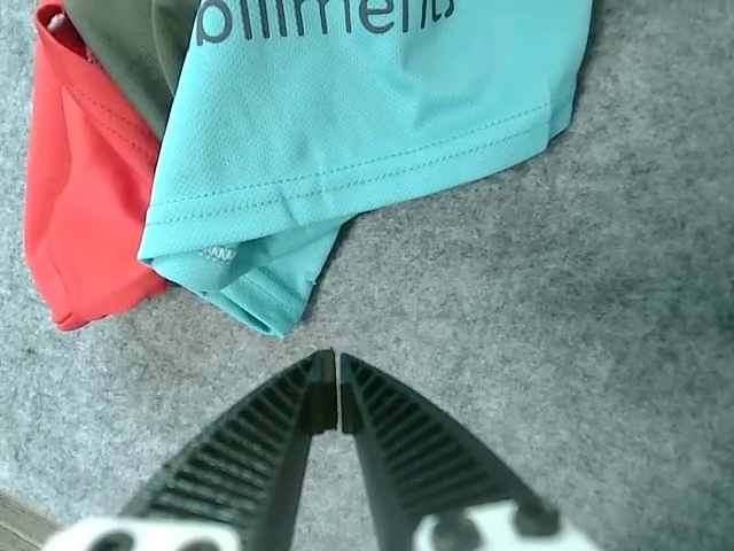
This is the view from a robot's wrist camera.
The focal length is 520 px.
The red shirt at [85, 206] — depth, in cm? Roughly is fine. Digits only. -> 20
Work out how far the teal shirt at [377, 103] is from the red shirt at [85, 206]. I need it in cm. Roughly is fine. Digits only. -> 12
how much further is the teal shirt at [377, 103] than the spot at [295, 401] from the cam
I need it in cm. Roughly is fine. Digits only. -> 6
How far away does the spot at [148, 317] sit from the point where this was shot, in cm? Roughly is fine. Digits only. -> 25
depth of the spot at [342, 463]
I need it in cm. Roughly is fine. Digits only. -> 22
